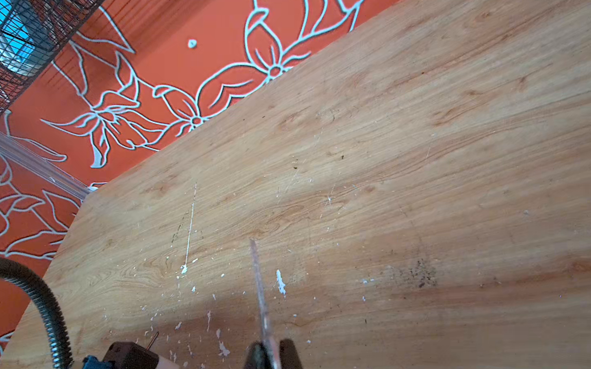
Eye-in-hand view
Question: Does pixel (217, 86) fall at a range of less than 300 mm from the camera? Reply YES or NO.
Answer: NO

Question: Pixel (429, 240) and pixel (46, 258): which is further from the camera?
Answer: pixel (46, 258)

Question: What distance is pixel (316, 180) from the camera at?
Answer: 355 mm

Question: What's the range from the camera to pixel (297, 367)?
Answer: 76 mm

